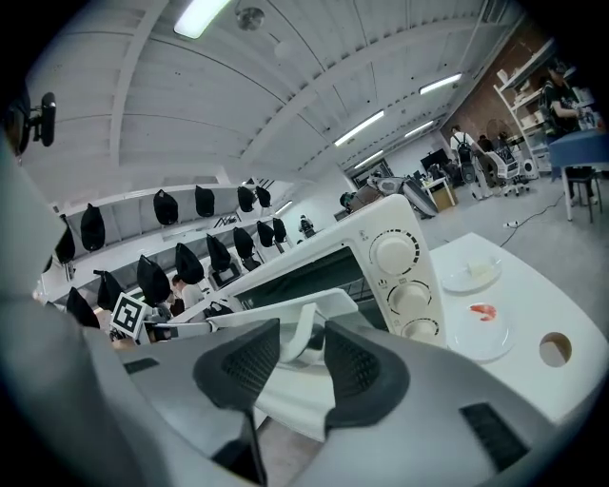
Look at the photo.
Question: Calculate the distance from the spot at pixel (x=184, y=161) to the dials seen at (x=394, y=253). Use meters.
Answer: 2.42 metres

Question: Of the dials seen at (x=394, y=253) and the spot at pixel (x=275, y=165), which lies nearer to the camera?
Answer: The dials seen at (x=394, y=253)

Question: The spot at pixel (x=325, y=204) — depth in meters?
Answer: 4.84 metres

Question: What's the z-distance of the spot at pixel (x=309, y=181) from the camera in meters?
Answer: 4.37 metres

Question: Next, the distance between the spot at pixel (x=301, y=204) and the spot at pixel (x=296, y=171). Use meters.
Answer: 1.43 metres

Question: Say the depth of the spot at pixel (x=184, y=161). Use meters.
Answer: 1.42 metres

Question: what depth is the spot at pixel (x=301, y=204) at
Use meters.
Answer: 5.15 metres

